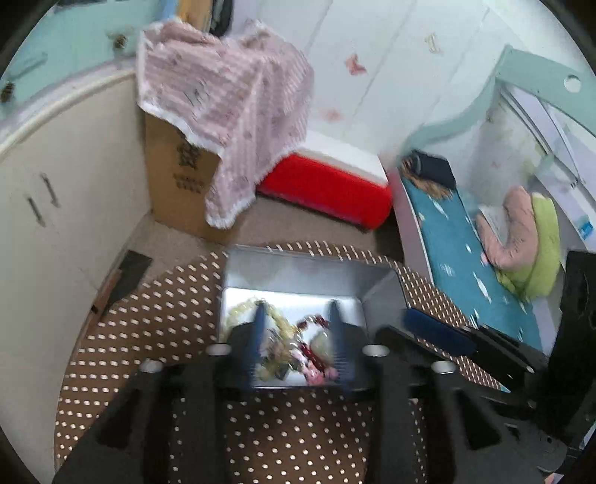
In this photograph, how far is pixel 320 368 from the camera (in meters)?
0.180

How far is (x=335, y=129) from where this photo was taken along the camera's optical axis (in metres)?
1.281

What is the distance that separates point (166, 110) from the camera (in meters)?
0.553

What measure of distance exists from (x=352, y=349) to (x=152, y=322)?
0.169 meters

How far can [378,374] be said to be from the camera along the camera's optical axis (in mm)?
69

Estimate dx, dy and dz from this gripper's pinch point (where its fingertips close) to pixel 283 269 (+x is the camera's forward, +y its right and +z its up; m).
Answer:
(0.054, -0.012, 0.019)

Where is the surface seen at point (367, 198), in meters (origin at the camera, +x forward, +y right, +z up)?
(1.226, 0.381, 0.284)

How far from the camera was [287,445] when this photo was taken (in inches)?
5.34

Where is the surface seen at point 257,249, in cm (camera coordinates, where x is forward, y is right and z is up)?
(16.2, -2.9, 0.1)

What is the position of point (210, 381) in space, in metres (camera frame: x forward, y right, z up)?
(0.061, -0.028, -0.042)

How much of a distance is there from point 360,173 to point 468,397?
122.7 cm

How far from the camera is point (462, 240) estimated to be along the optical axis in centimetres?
101.5

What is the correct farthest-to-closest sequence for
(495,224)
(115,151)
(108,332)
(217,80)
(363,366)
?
(495,224)
(115,151)
(217,80)
(108,332)
(363,366)

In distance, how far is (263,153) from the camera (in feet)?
2.638

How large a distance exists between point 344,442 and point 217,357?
16.2cm

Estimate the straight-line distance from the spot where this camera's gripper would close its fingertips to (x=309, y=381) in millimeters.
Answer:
85

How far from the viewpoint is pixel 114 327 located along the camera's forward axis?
0.145m

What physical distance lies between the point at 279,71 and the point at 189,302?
0.730m

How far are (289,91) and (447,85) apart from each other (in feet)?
3.204

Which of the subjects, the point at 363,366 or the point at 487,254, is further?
the point at 487,254

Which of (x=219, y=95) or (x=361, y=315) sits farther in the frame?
(x=219, y=95)

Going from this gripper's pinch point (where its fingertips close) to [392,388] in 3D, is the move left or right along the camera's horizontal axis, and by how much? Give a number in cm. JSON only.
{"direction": "right", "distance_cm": 3.0}

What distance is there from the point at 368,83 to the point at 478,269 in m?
1.176

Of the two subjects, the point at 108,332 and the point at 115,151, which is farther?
the point at 115,151

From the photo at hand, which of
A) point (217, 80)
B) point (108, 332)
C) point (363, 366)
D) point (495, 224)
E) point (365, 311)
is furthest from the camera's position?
point (495, 224)

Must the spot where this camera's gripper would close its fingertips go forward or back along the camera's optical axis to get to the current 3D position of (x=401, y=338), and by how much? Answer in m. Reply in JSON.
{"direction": "back", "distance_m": 0.022}

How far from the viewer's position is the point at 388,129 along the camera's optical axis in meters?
1.216
